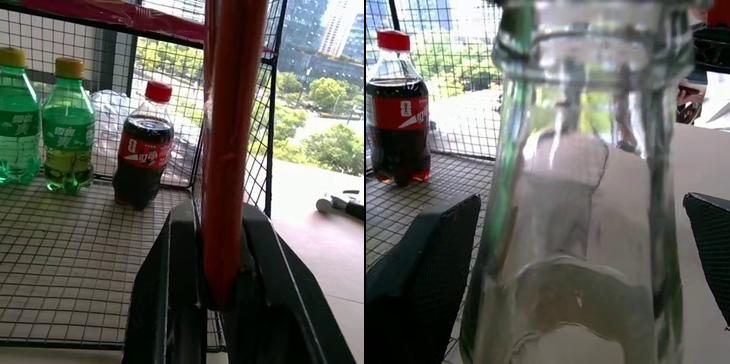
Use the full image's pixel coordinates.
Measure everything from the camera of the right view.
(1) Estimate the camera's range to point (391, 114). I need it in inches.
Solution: Maybe 12.2in.
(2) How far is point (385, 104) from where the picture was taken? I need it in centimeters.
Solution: Maybe 30.5cm.
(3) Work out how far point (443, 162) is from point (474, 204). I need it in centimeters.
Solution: Roughly 32.1cm in a straight line.
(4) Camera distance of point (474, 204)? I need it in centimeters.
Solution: Maybe 9.4cm.
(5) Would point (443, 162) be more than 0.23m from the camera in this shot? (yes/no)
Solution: Yes
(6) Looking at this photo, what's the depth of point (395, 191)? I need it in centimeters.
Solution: 32.3cm.
